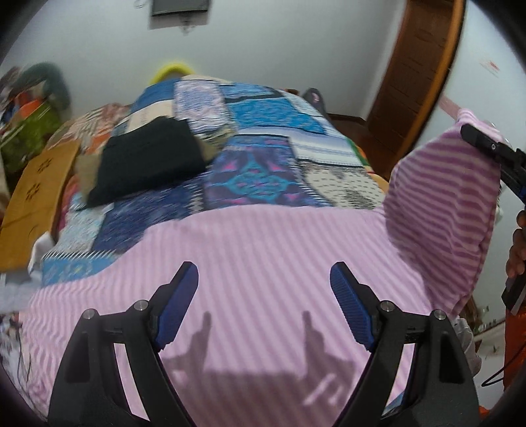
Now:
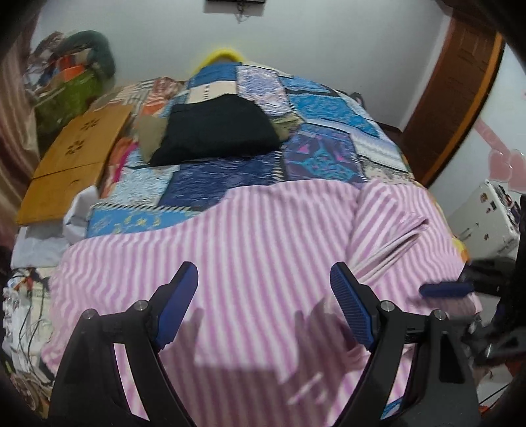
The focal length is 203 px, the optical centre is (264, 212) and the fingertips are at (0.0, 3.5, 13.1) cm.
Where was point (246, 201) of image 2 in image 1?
[159, 240]
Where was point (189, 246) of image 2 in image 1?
[111, 291]
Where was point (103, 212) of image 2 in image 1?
[51, 261]
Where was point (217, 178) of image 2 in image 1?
[143, 213]
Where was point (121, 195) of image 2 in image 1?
[64, 242]
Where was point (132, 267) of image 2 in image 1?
[72, 314]
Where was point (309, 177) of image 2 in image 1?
[231, 200]
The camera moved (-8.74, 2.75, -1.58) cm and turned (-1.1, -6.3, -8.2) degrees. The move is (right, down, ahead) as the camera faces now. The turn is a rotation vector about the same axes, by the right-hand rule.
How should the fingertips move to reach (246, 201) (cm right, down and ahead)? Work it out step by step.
In image 1: (159, 240)
Lens distortion: too large to triangulate
Depth by eye: about 25.9 cm
Right of the camera = (x - centre x) * depth / focal length = (246 - 264) * 25.9 / 203 = -2.3 cm
Down from the camera = (y - centre y) * depth / focal length = (201 - 212) * 25.9 / 203 = -1.4 cm
Offset = (right, down, depth) - fingertips = (-2.3, -1.4, 25.9) - (0.0, 3.5, 13.1) = (-2.3, -4.9, 12.8) cm
Between the fingers? no
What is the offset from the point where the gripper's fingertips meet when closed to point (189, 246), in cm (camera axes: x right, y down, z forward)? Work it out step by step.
In image 1: (111, 291)
Lens distortion: too large to triangulate
Depth by eye: about 20.9 cm
Right of the camera: about -8.2 cm
Down from the camera: about 3.7 cm
Offset = (right, down, depth) - fingertips = (-8.2, 3.7, 20.9) - (0.0, 3.5, 13.1) = (-8.2, 0.2, 7.8) cm
Between the fingers? no
